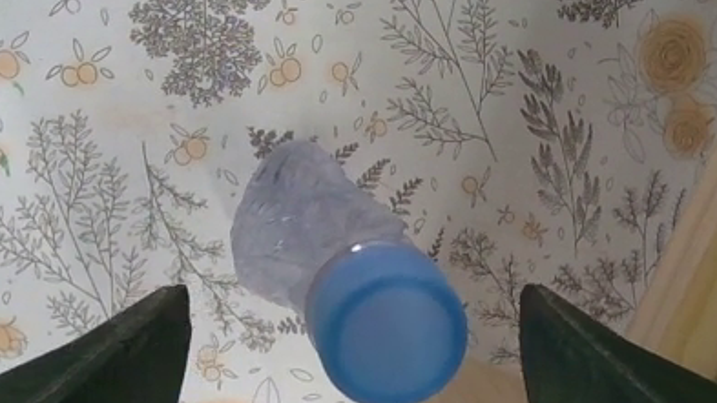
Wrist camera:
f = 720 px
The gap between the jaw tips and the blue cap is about 0.3 inches.
